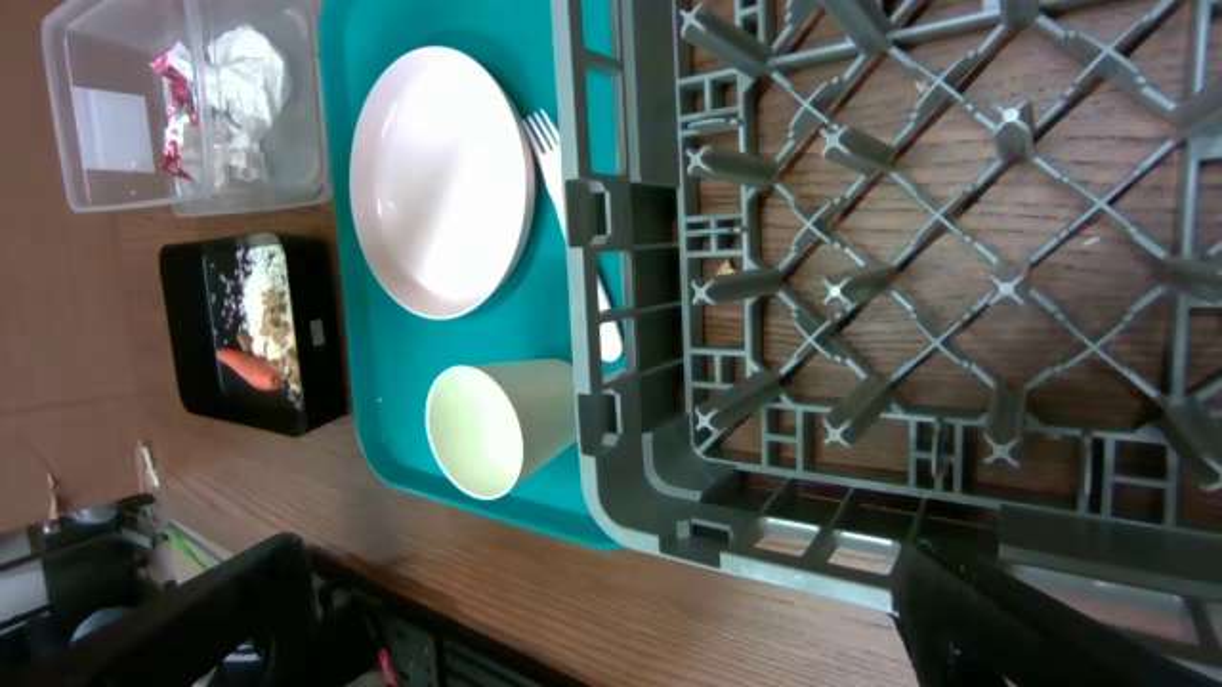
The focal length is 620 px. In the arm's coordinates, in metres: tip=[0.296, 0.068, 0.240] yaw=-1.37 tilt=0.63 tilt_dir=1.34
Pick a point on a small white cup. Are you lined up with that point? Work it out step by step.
Small white cup: at (499, 407)
Where the gripper would land if lowered vertically: (888, 340)
Gap right in the picture ≈ -0.178 m
Gap up in the picture ≈ -0.044 m
Picture right, in the arm's axes = (cos(yaw), sin(yaw)) = (cos(-1.37), sin(-1.37)) = (0.199, -0.980)
Picture up, in the arm's axes = (-sin(yaw), cos(yaw)) = (0.980, 0.199)
Move = gap right * picture right + gap up * picture up = -0.178 * (0.199, -0.980) + (-0.044) * (0.980, 0.199) = (-0.079, 0.166) m
Goal = tip + move = (0.296, 0.068) + (-0.079, 0.166) = (0.217, 0.234) m
Distance to move = sqrt((-0.079)^2 + 0.166^2) = 0.184 m
Lined up (within 0.02 m)? 0.184 >= 0.02, so no
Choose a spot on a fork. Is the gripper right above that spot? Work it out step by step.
Fork: at (541, 130)
Where the gripper would land if lowered vertically: (888, 340)
Gap right in the picture ≈ -0.210 m
Gap up in the picture ≈ 0.111 m
Picture right, in the arm's axes = (cos(yaw), sin(yaw)) = (cos(-1.37), sin(-1.37)) = (0.199, -0.980)
Picture up, in the arm's axes = (-sin(yaw), cos(yaw)) = (0.980, 0.199)
Move = gap right * picture right + gap up * picture up = -0.210 * (0.199, -0.980) + 0.111 * (0.980, 0.199) = (0.067, 0.228) m
Goal = tip + move = (0.296, 0.068) + (0.067, 0.228) = (0.363, 0.296) m
Distance to move = sqrt(0.067^2 + 0.228^2) = 0.238 m
Lined up (within 0.02 m)? 0.238 >= 0.02, so no
